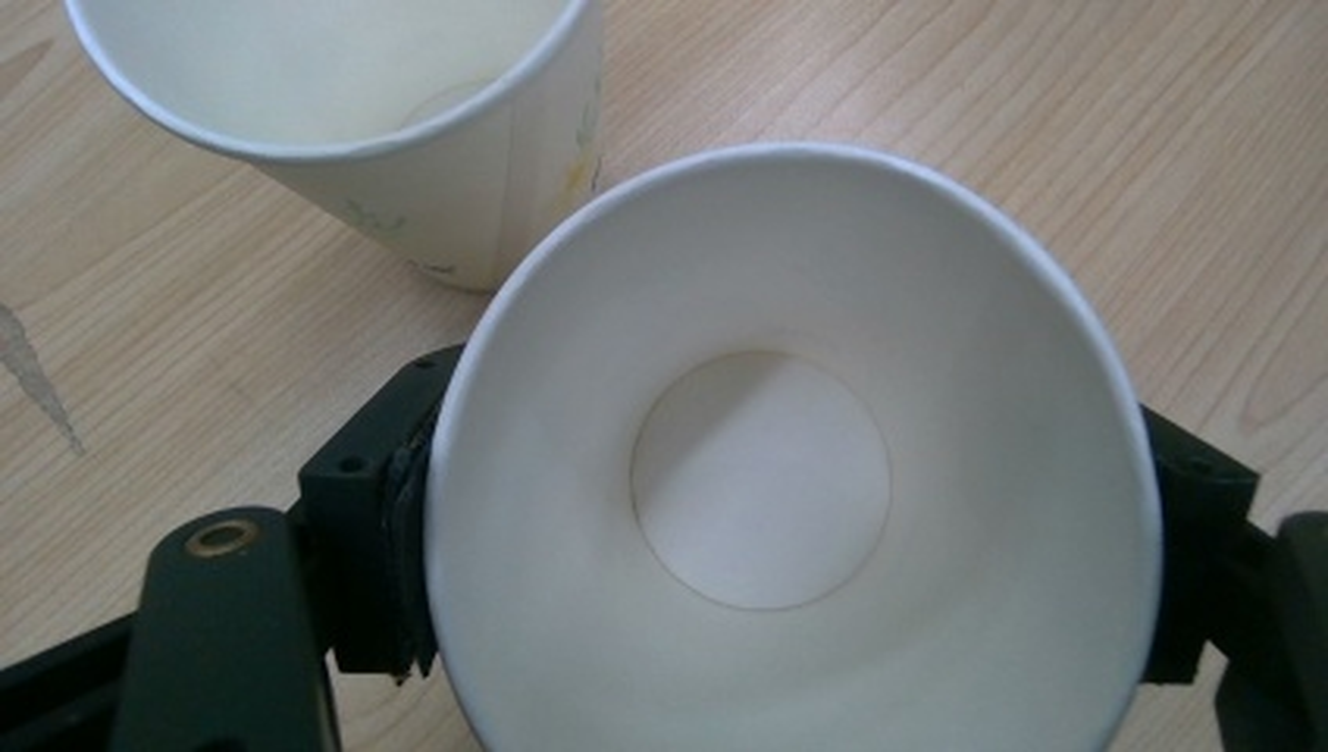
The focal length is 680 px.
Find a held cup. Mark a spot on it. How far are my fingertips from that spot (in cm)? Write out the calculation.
Where the fingertips would meet: pixel (725, 415), depth ≈ 11.2 cm
Held cup: pixel (790, 471), depth ≈ 12.1 cm
Forward = object depth - fingertip depth = 12.1 - 11.2 = 0.9 cm
Right of the fingertips ≈ 1.3 cm
Down from the fingertips ≈ 1.1 cm
Distance = sqrt(forward^2 + right^2 + down^2) = sqrt(0.9^2 + 1.3^2 + 1.1^2) = 1.9 cm
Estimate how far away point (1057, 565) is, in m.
0.07
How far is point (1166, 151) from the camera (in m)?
0.16
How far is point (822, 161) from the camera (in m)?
0.08
